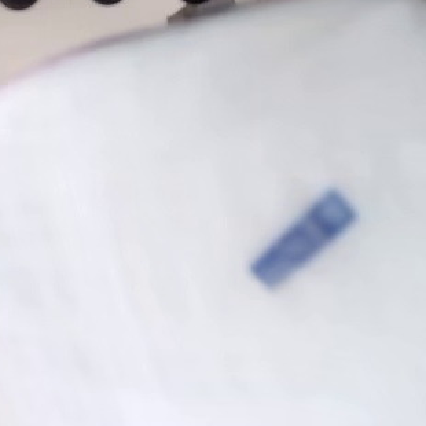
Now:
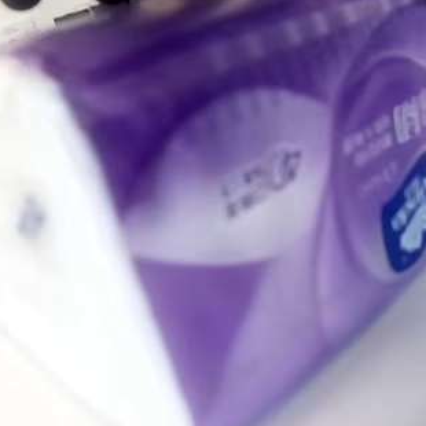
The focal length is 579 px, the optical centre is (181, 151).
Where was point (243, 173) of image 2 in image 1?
moved
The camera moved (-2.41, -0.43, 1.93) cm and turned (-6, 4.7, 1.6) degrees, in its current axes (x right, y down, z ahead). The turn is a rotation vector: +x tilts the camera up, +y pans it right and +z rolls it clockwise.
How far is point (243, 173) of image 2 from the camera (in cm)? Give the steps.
Same point in image 1: it moved, so can't triangulate
Depth ~ 7.6 cm
